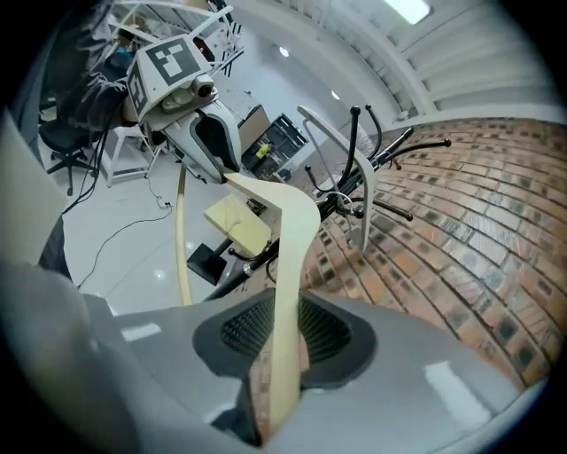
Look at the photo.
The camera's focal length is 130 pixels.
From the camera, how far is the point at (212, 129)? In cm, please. It's roughly 16.5 cm from the lens.
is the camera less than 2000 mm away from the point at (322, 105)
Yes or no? No.
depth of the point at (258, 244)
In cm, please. Roughly 109.9 cm from the viewpoint.
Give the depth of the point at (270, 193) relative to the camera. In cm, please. I'd say 15.3 cm.
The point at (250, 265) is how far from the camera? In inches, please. Around 18.3 in.
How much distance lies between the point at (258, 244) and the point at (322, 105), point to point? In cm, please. roughly 523.5 cm
